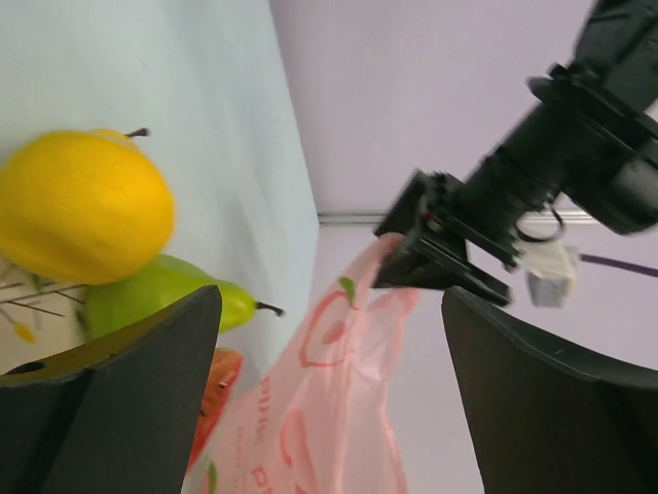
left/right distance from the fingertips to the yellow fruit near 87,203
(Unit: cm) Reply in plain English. 9.8 cm left to line up with the yellow fruit near 87,203.
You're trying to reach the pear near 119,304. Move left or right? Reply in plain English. The answer is left.
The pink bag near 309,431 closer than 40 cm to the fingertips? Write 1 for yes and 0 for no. 1
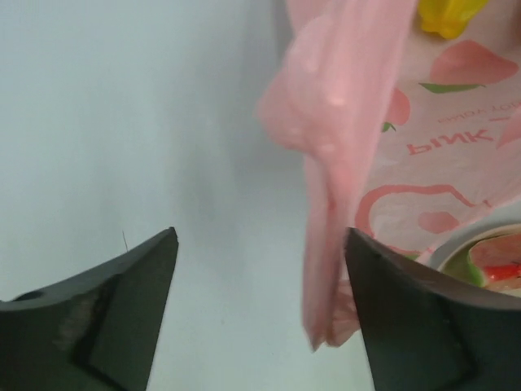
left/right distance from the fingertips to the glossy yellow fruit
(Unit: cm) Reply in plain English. 16.2 cm right to line up with the glossy yellow fruit.
